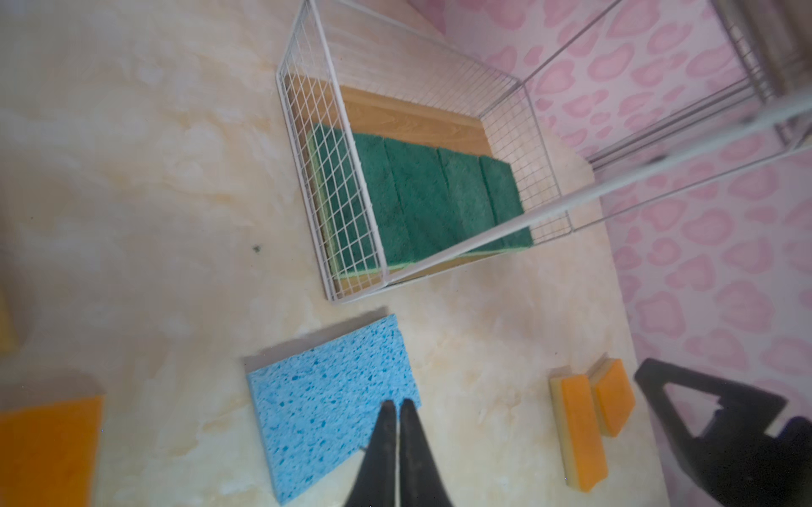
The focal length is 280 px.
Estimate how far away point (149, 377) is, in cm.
15.8
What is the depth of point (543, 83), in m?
0.572
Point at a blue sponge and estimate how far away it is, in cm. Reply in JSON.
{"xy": [319, 395], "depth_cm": 19.7}
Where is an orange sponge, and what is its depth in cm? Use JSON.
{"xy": [573, 407], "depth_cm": 36.0}
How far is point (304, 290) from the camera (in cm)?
22.1
